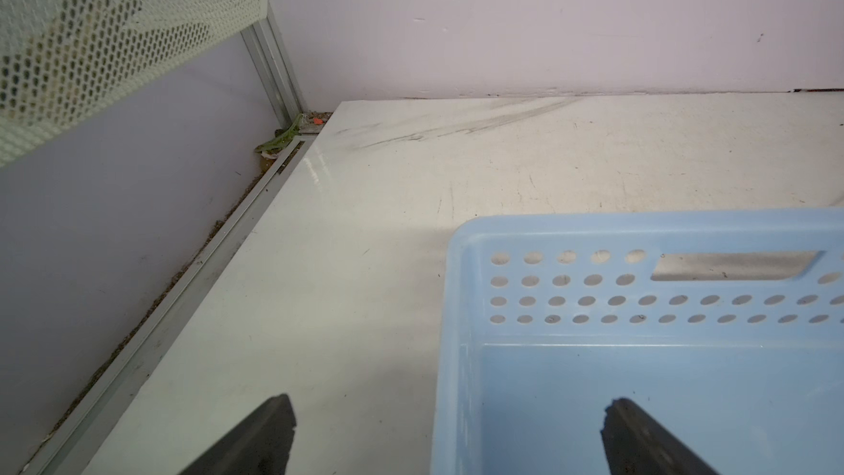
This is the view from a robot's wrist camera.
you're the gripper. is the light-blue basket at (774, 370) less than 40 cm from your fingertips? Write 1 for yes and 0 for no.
1
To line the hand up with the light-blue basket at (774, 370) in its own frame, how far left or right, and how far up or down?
right: 17.2 cm / down: 5.1 cm
